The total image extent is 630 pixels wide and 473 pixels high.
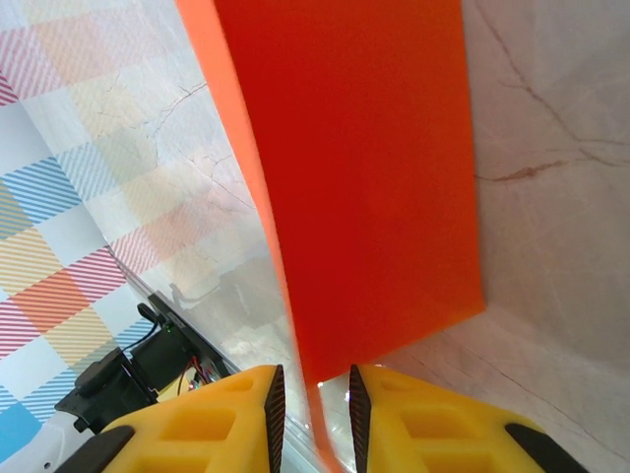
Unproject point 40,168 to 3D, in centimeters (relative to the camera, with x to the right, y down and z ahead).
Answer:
(-43.0, -11.2, 61.2)

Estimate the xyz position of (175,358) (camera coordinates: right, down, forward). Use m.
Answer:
(-0.162, 0.145, 0.464)

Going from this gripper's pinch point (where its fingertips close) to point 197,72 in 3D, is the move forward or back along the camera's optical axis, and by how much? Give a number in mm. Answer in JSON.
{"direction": "forward", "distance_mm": 45}

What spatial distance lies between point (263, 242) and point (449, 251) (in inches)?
4.11

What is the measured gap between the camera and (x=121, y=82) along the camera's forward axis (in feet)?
0.65

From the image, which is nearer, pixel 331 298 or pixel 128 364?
pixel 331 298

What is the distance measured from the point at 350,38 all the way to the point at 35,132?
2.306 feet

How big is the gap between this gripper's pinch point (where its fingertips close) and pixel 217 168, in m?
0.11

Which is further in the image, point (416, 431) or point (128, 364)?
point (128, 364)

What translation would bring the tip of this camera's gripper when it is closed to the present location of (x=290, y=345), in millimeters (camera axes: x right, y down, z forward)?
(-13, 26, 129)

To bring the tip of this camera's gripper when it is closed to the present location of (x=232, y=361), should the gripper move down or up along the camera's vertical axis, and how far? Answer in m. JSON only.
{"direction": "down", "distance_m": 0.086}

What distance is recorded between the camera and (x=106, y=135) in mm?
280

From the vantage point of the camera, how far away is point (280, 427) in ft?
0.28

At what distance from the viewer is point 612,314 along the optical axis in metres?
0.07

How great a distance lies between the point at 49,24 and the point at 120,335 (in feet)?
2.14

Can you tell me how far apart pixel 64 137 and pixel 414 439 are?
477mm

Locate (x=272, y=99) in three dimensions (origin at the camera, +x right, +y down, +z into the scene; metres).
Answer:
(-0.006, -0.022, 0.063)

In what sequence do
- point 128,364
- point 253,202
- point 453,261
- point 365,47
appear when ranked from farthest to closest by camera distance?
point 128,364
point 253,202
point 453,261
point 365,47

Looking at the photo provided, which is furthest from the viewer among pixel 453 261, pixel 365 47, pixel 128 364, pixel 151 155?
pixel 128 364

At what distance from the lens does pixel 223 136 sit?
14.8 centimetres

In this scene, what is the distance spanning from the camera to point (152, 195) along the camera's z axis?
273mm

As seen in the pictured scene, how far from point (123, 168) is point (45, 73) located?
4.70 inches

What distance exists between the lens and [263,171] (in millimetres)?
68

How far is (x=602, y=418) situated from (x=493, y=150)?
0.07 m

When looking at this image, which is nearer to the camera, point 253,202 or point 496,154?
point 496,154

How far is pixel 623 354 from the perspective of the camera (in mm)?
75

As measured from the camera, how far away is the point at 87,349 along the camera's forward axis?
72.4 cm
